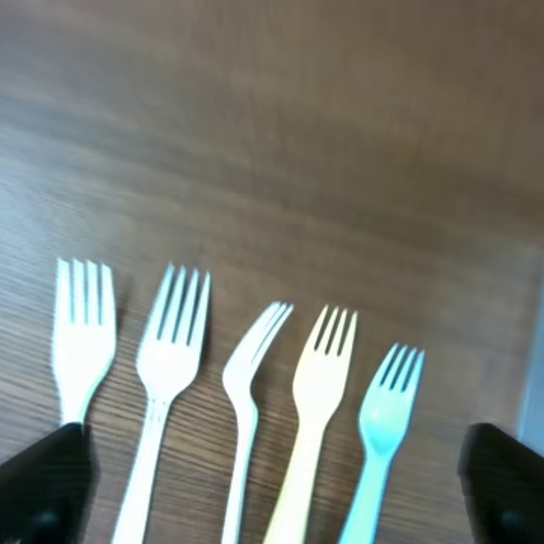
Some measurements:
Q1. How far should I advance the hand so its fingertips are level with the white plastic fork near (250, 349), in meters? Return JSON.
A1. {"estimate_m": 0.130}

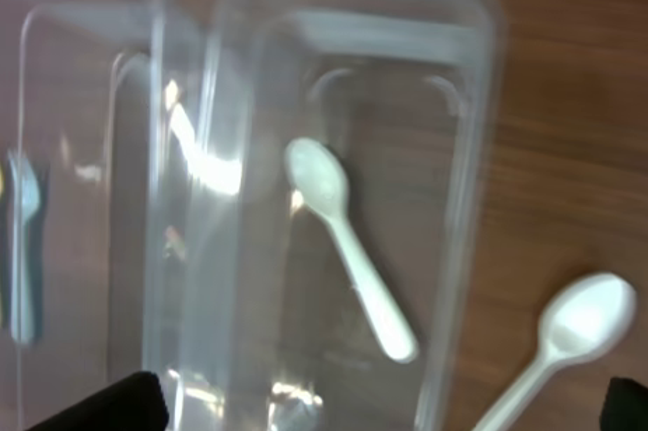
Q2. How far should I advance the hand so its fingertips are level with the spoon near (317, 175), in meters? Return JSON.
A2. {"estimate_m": 0.209}

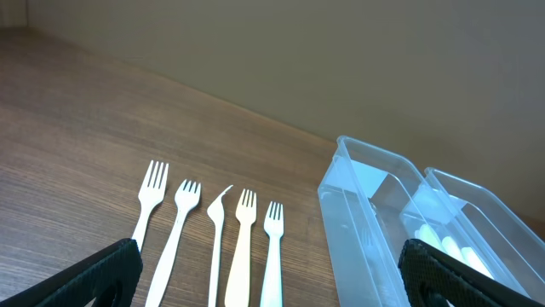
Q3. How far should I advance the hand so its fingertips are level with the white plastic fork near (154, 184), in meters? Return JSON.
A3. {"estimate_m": 0.212}

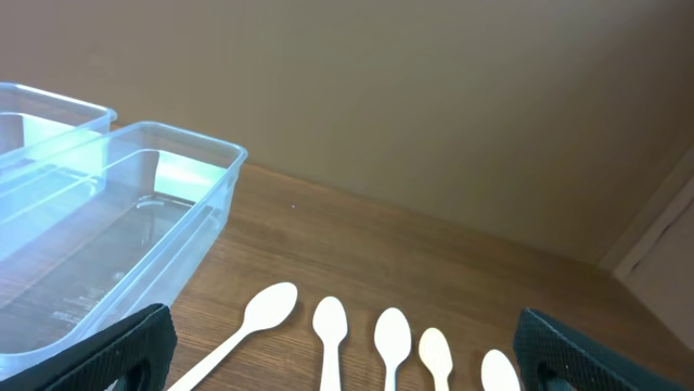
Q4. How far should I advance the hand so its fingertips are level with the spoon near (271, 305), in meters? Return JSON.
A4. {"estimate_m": 0.186}

